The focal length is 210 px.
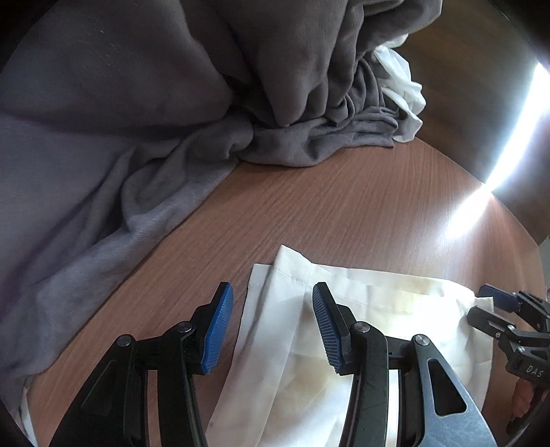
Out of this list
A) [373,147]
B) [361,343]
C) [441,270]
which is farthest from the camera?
[373,147]

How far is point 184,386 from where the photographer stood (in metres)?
0.046

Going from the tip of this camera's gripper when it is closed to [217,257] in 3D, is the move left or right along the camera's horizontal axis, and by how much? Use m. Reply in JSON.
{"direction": "left", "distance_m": 0.043}

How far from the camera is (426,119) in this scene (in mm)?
274

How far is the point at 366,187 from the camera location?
0.702ft

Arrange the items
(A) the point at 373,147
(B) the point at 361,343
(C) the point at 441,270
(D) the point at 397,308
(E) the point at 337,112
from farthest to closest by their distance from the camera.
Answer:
(A) the point at 373,147 → (E) the point at 337,112 → (C) the point at 441,270 → (D) the point at 397,308 → (B) the point at 361,343

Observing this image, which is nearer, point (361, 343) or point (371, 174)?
point (361, 343)

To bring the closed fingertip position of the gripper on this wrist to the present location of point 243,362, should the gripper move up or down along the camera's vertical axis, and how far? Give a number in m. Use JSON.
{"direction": "down", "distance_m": 0.047}

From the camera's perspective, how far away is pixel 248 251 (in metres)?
0.166

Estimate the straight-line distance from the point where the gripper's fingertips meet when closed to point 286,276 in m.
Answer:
0.022

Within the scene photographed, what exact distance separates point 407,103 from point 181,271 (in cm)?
38.7

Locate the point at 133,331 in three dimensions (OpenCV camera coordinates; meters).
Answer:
(-0.107, 0.075, 0.123)

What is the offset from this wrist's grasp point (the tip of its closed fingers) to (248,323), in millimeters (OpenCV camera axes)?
(-17, 26, 2)

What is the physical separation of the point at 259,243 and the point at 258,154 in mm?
97

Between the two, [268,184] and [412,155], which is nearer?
[268,184]

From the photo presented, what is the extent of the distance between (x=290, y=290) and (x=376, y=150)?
0.791 ft

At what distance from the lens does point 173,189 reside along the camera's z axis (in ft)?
0.548

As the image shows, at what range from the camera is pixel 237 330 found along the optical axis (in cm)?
13.2

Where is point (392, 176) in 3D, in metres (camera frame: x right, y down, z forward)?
(0.152, -0.074, 0.232)

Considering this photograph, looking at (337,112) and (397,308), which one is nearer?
(397,308)

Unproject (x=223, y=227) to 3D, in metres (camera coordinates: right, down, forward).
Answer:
(-0.043, -0.006, 0.177)

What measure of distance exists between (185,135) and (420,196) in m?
0.277

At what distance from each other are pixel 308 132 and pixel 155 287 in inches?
8.41

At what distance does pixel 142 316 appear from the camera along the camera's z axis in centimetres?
13.0

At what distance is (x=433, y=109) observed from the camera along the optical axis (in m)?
0.248

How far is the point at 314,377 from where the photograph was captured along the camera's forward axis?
0.360 ft

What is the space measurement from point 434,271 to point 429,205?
0.096 m
